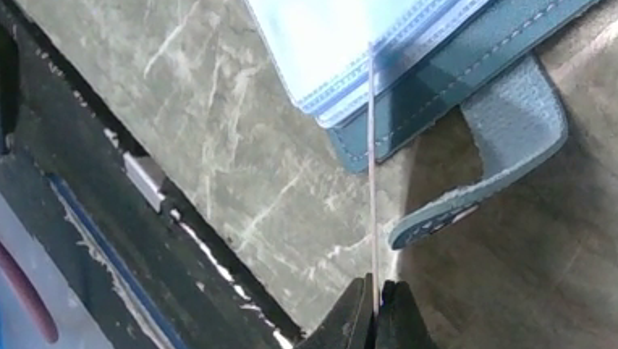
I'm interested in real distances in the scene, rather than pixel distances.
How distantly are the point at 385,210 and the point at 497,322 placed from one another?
4.0cm

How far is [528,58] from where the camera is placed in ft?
0.432

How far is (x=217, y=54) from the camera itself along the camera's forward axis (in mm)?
222

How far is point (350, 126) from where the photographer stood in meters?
0.172

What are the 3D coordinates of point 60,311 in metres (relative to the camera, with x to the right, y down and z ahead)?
(-0.138, 0.078, 0.415)

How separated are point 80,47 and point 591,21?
23.3 cm

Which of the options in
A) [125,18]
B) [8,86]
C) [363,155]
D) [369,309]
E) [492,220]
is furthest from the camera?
[8,86]

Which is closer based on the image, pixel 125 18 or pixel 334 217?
pixel 334 217

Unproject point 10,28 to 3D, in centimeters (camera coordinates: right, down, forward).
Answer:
(-13.9, -6.9, 35.8)

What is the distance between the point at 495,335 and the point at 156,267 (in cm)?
17.6

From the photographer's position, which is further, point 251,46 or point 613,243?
point 251,46

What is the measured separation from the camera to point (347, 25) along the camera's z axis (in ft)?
0.512

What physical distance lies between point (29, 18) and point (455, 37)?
268mm

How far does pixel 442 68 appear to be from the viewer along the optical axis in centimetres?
14.4

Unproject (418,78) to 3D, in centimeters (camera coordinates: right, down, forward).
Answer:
(2.4, -2.0, 14.9)

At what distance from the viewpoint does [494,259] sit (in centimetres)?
15.4

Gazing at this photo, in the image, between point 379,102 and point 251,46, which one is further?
point 251,46

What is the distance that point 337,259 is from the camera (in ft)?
0.659

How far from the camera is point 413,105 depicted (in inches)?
6.03

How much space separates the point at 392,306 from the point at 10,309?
1.496 ft

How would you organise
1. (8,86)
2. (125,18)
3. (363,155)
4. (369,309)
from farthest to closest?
1. (8,86)
2. (125,18)
3. (363,155)
4. (369,309)

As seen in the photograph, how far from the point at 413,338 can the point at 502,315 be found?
60 millimetres

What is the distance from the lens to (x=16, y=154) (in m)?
0.390
